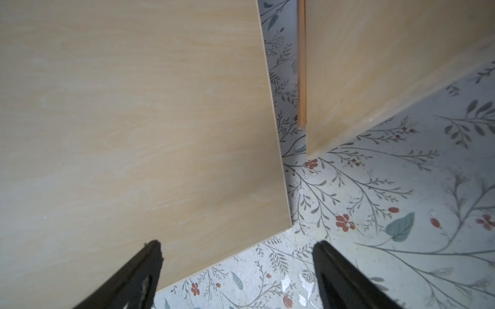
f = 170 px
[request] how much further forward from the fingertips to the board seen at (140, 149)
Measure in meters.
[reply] Roughly 0.071 m.
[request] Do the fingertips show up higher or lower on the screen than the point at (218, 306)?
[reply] Higher.
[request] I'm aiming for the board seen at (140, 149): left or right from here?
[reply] Left.
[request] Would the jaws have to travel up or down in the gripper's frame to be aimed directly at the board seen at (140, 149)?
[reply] Up.
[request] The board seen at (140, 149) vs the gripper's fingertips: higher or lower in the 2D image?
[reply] Higher.
